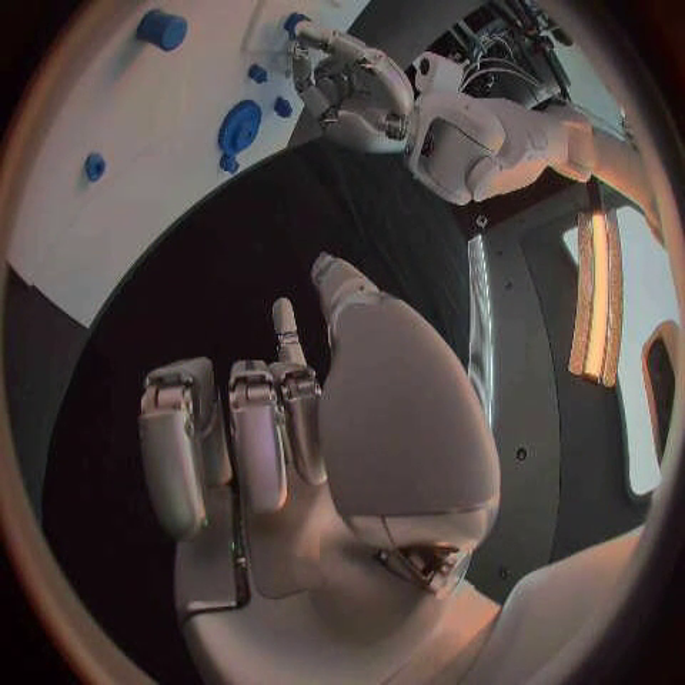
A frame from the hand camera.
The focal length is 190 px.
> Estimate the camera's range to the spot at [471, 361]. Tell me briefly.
Its depth is about 1.45 m.
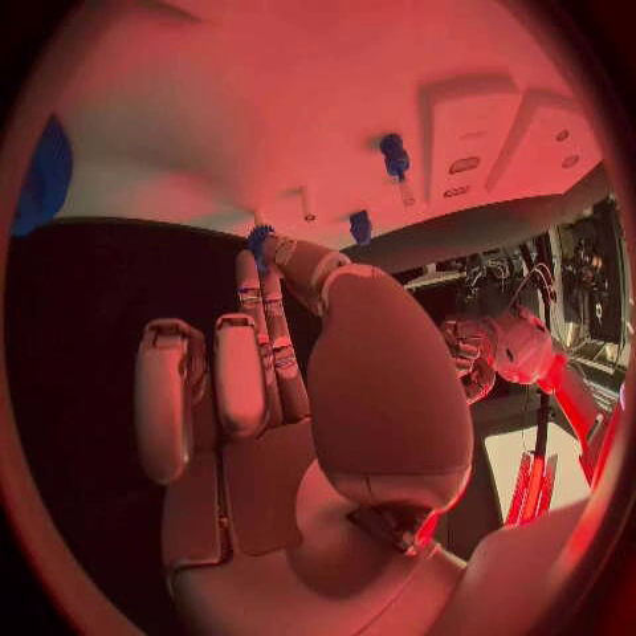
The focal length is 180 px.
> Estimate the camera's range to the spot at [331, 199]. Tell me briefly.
Its depth is about 0.13 m.
